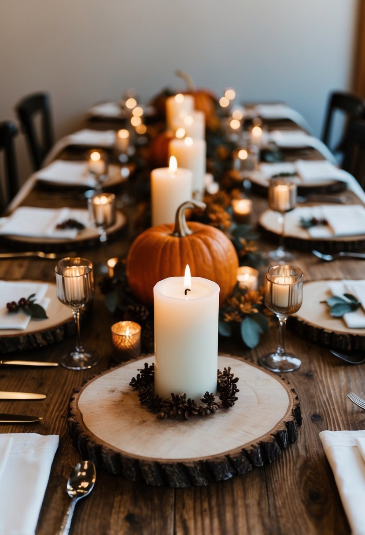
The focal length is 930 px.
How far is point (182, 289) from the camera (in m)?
1.241
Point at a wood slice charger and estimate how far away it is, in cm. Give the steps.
Location: (189, 438)
Opposite edges: (70, 432), (300, 424)
Apparent span = sqrt((300 - 70)^2 + (432 - 424)^2) = 230 px
True span: about 30.2 cm
Depth = focal length * true span / apparent span = 930 * 30.2 / 230 = 122.1 cm
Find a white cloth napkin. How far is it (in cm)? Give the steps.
Location: (66, 173)
Opposite edges: (35, 173), (94, 177)
Apparent span = sqrt((94 - 35)^2 + (177 - 173)^2) = 59 px
True span: about 15.6 cm
Depth = focal length * true span / apparent span = 930 * 15.6 / 59 = 245.9 cm
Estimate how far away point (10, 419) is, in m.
1.314
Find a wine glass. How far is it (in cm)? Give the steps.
Location: (76, 299)
Opposite edges: (71, 257), (80, 369)
Apparent span = sqrt((80 - 71)^2 + (369 - 257)^2) = 112 px
True span: about 17.3 cm
Depth = focal length * true span / apparent span = 930 * 17.3 / 112 = 143.7 cm
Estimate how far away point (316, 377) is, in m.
1.425
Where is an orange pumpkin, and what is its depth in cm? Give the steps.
Location: (181, 252)
Opposite edges: (126, 263), (234, 249)
Apparent span = sqrt((234 - 126)^2 + (263 - 249)^2) = 109 px
True span: about 18.5 cm
Depth = focal length * true span / apparent span = 930 * 18.5 / 109 = 157.8 cm
